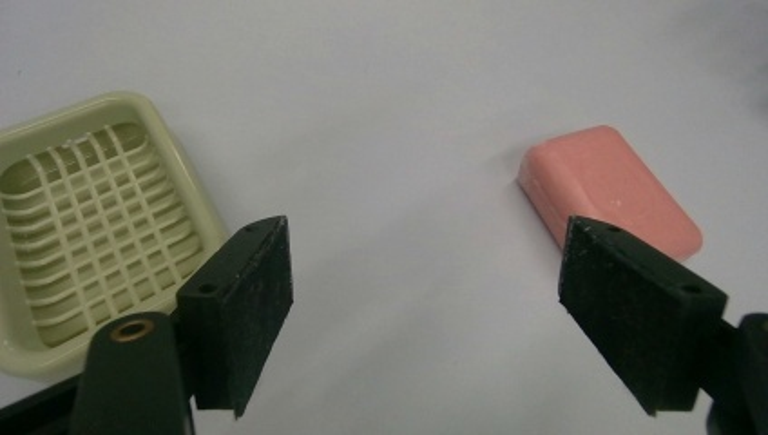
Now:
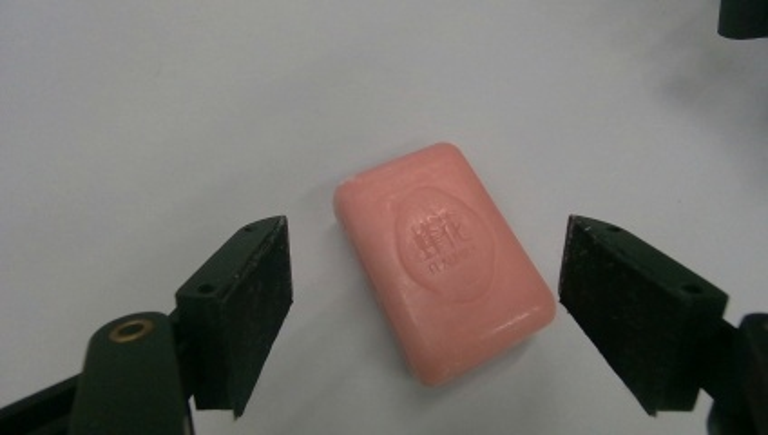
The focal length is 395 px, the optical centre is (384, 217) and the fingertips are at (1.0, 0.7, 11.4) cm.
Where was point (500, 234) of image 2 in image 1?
[655, 187]
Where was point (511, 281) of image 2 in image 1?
[666, 218]
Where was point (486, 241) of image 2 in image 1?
[644, 191]
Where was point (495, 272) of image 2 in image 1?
[653, 211]
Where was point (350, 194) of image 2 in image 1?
[544, 152]
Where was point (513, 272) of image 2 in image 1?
[667, 213]
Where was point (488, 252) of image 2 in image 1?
[646, 198]
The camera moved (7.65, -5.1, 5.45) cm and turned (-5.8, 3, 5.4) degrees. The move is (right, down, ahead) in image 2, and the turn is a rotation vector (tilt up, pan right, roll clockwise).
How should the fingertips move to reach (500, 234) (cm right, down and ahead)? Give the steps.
Match in image 1: (655, 187)
Lens distortion: small
Corrected for the turn = (655, 187) rotated by (5.8, -3, -5.4) degrees = (624, 124)
Disparity in x = 624 − 500 = 124 px
Pixels from centre = 624 − 384 = 240 px
Depth = (focal length × move right − pixels from centre × move ahead) ÷ disparity = (395 × 7.65 − 240 × 5.45) ÷ 124 = (3021.75 − 1308) ÷ 124 = 1713.75 ÷ 124 = 13.8 cm
Right of the camera = (x − centre x) × depth ÷ focal length = (500 − 384) × 13.8 ÷ 395 = 4.1 cm
Down from the camera = (y − centre y) × depth ÷ focal length = (234 − 217) × 13.8 ÷ 395 = 0.6 cm
From the fingertips = (right, down, depth) − fingertips = (4.1, 0.6, 13.8) − (1.0, 0.7, 11.4) = (3.1, -0.1, 2.4) cm
Is that point where the fingertips would close? no
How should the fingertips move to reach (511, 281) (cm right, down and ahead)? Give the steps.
Match in image 1: (666, 218)
Lens distortion: small
Corrected for the turn = (666, 218) rotated by (5.8, -3, -5.4) degrees = (635, 154)
Disparity in y = 154 − 281 = -127 px
Pixels from centre = 154 − 217 = -63 px
Depth = (focal length × move down − pixels from centre × move ahead) ÷ disparity = (395 × (-5.1) − (-63) × 5.45) ÷ (-127) = (-2014.5 − (-343.35)) ÷ (-127) = -1671.15 ÷ (-127) = 13.2 cm
Right of the camera = (x − centre x) × depth ÷ focal length = (511 − 384) × 13.2 ÷ 395 = 4.2 cm
Down from the camera = (y − centre y) × depth ÷ focal length = (281 − 217) × 13.2 ÷ 395 = 2.1 cm
From the fingertips = (right, down, depth) − fingertips = (4.2, 2.1, 13.2) − (1.0, 0.7, 11.4) = (3.2, 1.4, 1.8) cm
Is that point where the fingertips would close? no
